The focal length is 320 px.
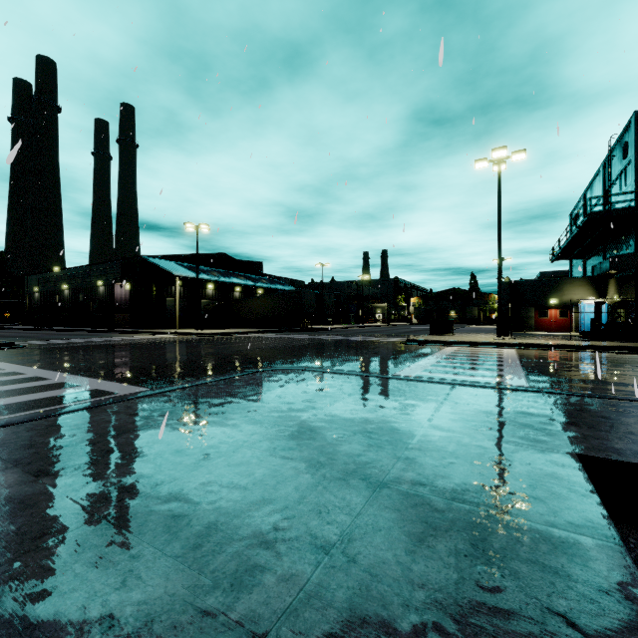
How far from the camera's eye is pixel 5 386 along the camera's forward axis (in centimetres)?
659

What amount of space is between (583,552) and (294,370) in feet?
18.8

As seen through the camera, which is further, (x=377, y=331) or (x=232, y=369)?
(x=377, y=331)

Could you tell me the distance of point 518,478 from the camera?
2.26m

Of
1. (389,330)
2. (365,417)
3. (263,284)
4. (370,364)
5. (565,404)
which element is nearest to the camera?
(365,417)

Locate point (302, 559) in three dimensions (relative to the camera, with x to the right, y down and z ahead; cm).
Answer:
(-8, 112, 149)

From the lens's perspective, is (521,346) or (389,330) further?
(389,330)

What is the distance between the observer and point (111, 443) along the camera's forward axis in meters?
2.89

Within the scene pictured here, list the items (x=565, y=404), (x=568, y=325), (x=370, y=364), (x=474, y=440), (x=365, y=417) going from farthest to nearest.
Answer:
(x=568, y=325), (x=370, y=364), (x=565, y=404), (x=365, y=417), (x=474, y=440)

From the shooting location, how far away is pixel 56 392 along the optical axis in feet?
19.9

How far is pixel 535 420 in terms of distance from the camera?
354cm

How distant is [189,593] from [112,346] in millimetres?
17895

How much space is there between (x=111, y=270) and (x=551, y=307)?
47400mm

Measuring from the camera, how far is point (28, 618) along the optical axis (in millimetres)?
1197

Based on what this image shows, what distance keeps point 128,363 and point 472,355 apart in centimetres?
1203

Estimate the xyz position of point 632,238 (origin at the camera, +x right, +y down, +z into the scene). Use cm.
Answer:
(2125, -544, 2162)

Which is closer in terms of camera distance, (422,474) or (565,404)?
(422,474)

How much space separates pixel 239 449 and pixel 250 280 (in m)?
42.8

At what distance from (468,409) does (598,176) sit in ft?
127

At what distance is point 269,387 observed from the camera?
525 cm

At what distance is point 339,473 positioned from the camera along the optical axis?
233 centimetres

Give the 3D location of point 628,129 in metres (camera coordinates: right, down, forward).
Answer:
(22.26, -13.65, 22.94)

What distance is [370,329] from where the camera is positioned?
1668 inches
